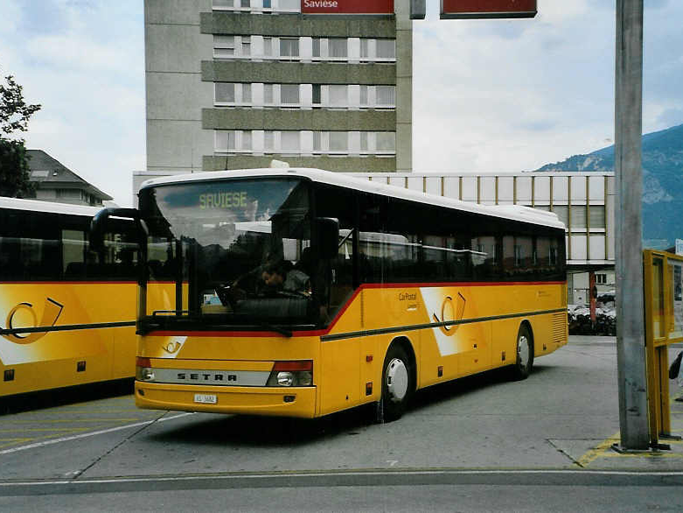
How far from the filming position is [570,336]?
1319 inches

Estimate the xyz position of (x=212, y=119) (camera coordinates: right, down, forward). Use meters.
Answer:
(-8.52, -9.08, 55.21)

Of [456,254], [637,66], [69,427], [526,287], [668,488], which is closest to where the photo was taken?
[668,488]

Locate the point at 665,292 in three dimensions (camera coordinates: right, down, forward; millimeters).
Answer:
(3857, 433, 9892)

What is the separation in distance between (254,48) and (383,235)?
4666 centimetres

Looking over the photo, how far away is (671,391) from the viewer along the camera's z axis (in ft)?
47.9

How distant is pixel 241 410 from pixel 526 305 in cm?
848

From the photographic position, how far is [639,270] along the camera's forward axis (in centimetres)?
867

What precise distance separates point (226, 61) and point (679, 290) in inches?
1896

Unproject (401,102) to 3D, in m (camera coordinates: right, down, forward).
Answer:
(4.05, -10.29, 55.73)

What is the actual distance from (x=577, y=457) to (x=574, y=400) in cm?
473

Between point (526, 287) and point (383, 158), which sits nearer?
point (526, 287)

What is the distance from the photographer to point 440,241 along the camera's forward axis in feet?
41.4

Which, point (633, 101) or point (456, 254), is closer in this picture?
point (633, 101)

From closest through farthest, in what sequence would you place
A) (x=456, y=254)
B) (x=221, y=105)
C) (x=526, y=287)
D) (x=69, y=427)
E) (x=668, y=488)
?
(x=668, y=488), (x=69, y=427), (x=456, y=254), (x=526, y=287), (x=221, y=105)

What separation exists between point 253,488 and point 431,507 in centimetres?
169

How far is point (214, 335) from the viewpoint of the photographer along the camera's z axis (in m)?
9.38

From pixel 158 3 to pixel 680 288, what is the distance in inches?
1996

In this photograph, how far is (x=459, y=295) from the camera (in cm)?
1325

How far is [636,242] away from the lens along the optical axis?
28.4ft

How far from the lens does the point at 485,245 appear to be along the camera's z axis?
14376mm

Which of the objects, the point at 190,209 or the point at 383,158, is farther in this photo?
the point at 383,158

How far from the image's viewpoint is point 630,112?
865cm
